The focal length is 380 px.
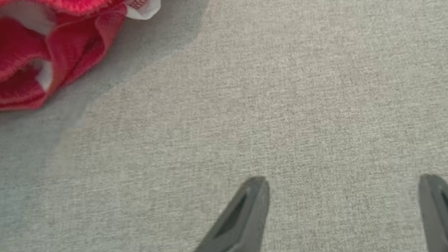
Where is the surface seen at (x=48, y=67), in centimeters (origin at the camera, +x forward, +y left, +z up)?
(24.3, 9.4, 3.1)

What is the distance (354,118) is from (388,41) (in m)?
0.056

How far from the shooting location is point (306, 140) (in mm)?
181

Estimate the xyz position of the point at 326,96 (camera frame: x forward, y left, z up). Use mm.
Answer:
(193, -52, 16)

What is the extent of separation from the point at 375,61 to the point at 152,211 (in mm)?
137

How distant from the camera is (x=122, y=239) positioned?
18.6 cm

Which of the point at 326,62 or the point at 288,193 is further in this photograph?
the point at 326,62

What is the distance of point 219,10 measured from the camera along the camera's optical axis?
26.4 cm

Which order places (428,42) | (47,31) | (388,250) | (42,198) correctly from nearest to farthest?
1. (388,250)
2. (428,42)
3. (42,198)
4. (47,31)

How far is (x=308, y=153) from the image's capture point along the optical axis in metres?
0.177

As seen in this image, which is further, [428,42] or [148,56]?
[148,56]

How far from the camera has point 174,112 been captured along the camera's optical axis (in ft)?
0.714

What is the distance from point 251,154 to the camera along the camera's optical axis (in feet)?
0.613

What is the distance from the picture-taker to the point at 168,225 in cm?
18.2

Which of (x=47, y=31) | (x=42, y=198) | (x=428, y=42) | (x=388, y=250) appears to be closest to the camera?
(x=388, y=250)

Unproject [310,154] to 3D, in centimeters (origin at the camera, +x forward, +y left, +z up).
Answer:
(17.6, -4.0, -1.3)

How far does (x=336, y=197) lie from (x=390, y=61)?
84 millimetres

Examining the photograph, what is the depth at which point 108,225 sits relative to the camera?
0.632 feet

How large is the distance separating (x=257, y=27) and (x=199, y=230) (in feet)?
0.428

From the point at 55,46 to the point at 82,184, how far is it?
0.256ft

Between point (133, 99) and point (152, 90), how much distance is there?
1.2cm

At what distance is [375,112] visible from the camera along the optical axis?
17.8 cm

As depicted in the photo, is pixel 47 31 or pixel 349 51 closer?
pixel 349 51
